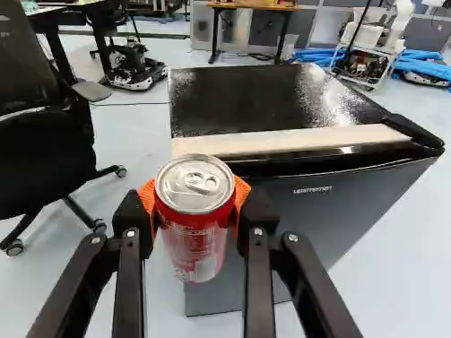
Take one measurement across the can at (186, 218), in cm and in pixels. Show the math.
Real size ≈ 4.5 cm
Endpoints: (160, 218), (228, 218)
Size in the image = 228 − 160 = 68 px
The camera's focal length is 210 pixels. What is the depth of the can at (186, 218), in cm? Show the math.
Depth = focal length × real size / size in the image = 210 × 4.5 / 68 = 13.9 cm
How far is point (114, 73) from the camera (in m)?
2.35
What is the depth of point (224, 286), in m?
0.62
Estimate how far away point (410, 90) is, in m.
2.45
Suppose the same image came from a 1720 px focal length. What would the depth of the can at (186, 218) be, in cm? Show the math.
Depth = focal length × real size / size in the image = 1720 × 4.5 / 68 = 113.8 cm
